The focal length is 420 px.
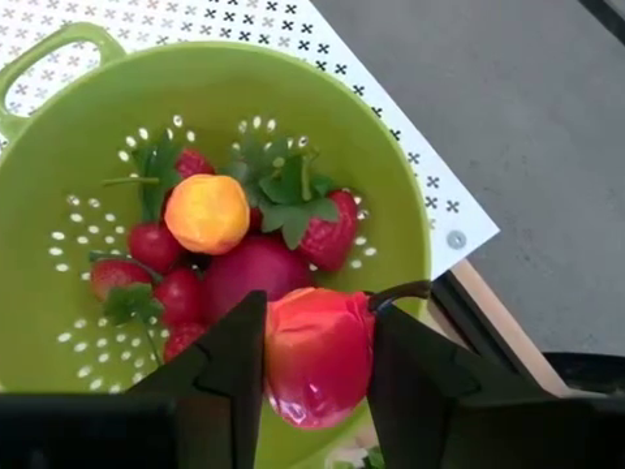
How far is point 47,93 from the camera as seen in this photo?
0.217 meters

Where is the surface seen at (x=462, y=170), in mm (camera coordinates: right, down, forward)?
(436, -188, 1285)

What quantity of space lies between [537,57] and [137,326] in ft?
5.187

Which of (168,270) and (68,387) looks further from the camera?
(168,270)

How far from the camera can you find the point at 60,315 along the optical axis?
152mm

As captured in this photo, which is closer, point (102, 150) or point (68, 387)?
point (68, 387)

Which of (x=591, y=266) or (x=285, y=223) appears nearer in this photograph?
(x=285, y=223)

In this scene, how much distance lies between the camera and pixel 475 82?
1363 mm

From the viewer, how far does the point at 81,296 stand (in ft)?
0.529

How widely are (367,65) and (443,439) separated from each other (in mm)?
1403

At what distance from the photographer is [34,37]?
0.735 feet

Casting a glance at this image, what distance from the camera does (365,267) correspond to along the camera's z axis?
0.542ft

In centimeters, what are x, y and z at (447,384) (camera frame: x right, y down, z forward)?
(2.0, 2.2, 6.4)

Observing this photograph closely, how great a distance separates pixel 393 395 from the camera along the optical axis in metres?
0.081

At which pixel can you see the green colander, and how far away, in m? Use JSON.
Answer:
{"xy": [51, 156], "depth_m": 0.150}

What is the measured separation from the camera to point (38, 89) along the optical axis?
0.217m

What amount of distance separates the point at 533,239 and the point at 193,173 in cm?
127.6

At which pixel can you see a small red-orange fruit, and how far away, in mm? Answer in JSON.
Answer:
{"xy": [318, 349], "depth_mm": 87}

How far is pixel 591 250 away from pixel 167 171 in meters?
1.384
